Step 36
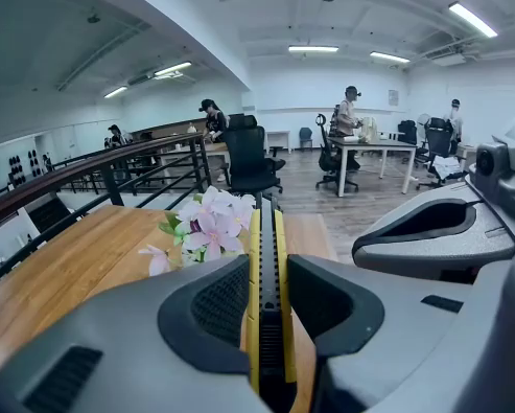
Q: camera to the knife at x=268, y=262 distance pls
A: 0.12 metres.
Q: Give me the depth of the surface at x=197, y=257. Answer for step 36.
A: 0.21 metres.
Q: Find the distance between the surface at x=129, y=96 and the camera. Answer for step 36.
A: 4.06 metres.
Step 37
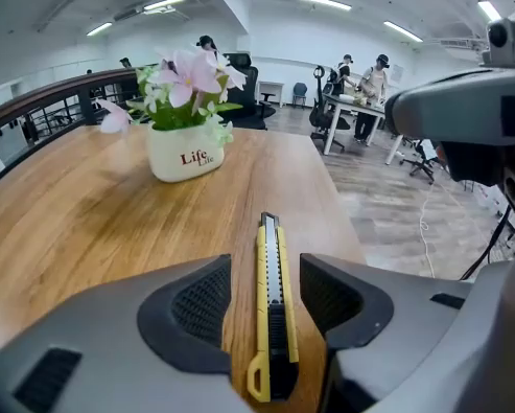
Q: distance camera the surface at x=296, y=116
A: 3.56 metres.
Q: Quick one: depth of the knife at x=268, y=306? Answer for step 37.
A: 0.11 metres.
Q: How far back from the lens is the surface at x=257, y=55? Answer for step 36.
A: 3.39 metres.
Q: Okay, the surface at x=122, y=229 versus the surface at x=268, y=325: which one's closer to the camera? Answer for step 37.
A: The surface at x=268, y=325.
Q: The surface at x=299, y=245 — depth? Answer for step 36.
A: 0.39 metres.
